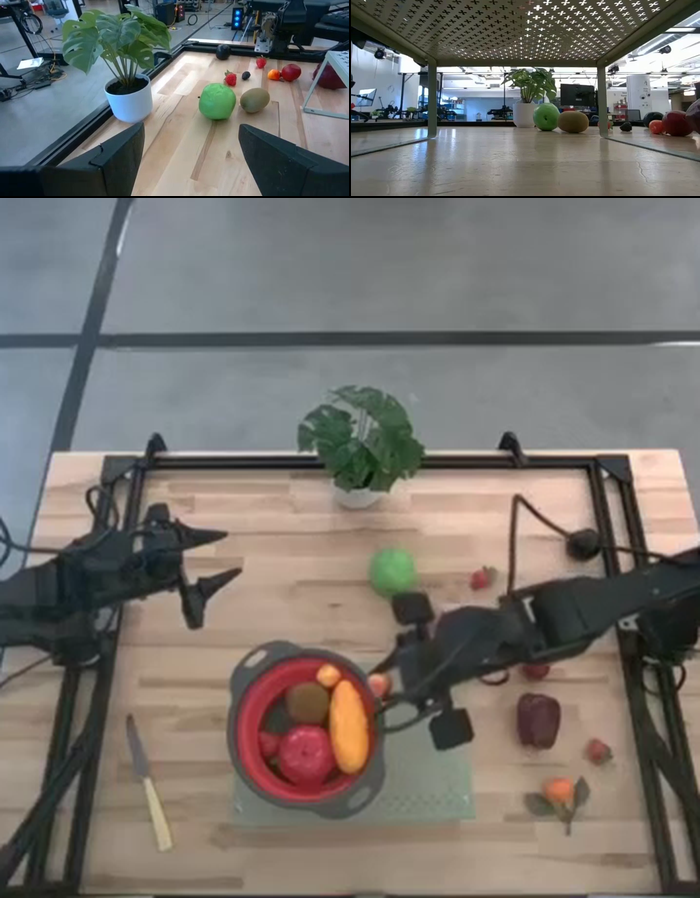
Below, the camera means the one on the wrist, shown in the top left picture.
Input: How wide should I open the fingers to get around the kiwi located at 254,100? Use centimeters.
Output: Around 7.0 centimeters.
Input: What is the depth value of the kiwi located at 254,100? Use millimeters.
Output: Around 376 millimeters.
